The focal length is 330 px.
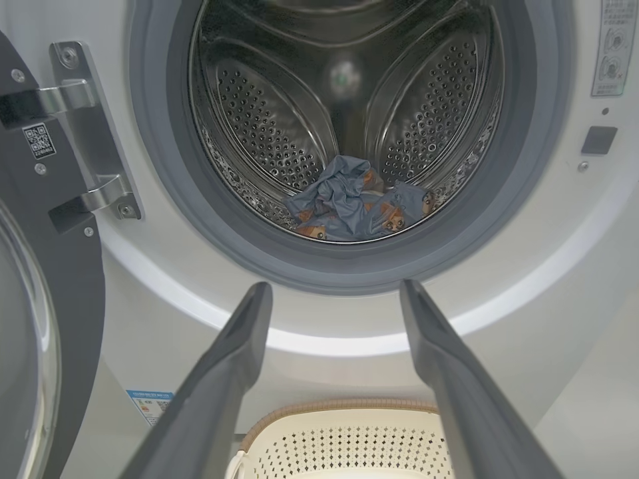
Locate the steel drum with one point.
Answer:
(276, 113)

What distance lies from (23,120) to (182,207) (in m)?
0.12

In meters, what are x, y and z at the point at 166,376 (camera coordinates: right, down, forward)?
(-0.182, 0.163, 0.392)

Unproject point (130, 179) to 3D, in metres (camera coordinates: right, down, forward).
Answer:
(-0.155, -0.049, 0.268)

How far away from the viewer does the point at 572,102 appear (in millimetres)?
215

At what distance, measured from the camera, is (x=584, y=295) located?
0.29 m

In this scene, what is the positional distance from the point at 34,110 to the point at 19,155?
0.109 feet

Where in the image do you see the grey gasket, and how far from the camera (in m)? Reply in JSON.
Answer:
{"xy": [170, 186], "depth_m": 0.276}

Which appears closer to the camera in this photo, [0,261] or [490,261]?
[0,261]

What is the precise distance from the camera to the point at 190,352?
14.47 inches

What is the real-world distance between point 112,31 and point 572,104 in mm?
319

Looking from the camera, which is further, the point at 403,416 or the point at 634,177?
the point at 403,416

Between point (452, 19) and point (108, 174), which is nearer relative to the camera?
point (108, 174)

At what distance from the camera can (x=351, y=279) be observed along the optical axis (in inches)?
12.86

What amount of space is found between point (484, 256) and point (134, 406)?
0.45 meters

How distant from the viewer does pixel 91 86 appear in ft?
0.74

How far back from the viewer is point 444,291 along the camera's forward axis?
33.4cm

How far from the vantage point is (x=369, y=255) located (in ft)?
1.15

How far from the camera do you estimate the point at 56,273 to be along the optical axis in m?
0.22
